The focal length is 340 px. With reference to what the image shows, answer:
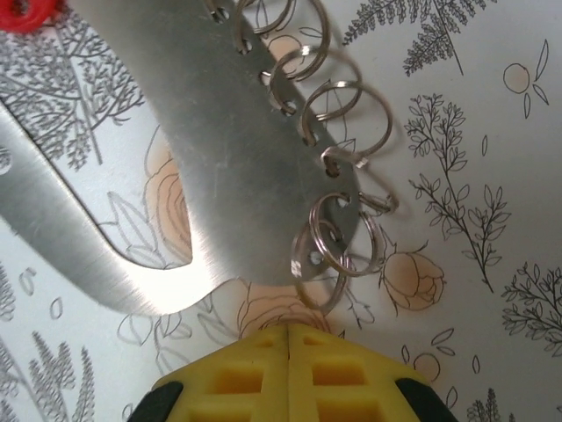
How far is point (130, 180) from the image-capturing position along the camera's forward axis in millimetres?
93

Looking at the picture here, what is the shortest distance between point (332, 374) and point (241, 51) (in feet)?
0.27

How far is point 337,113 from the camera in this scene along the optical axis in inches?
3.74

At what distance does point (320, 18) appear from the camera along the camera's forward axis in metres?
0.09

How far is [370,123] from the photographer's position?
0.10 meters

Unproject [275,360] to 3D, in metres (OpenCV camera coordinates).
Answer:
(-0.002, 0.031, 0.071)

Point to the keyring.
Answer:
[330,162]

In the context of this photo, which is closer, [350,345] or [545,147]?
[350,345]

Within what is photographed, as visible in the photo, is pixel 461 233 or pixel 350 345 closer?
pixel 350 345

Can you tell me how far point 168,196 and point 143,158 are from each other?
12 mm

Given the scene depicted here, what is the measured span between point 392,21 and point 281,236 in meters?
0.07

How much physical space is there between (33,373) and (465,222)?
0.419 ft

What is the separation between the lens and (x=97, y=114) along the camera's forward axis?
0.09 m

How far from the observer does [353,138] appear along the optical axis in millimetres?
95

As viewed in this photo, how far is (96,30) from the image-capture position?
0.298 feet

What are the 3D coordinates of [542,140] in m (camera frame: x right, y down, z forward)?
(0.075, -0.021, 0.099)

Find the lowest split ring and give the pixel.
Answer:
(323, 274)

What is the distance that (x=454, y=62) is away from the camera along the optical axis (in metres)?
0.10
